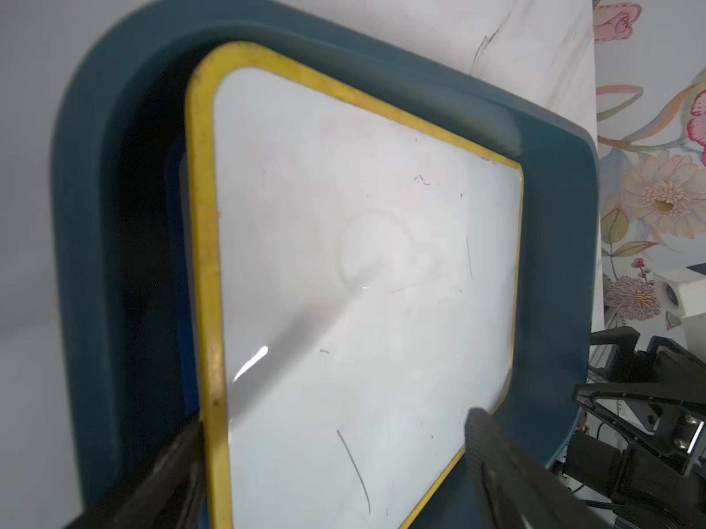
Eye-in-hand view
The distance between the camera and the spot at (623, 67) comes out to 47 centimeters.
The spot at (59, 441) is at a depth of 11 centimeters.
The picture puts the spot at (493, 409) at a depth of 28 centimeters.
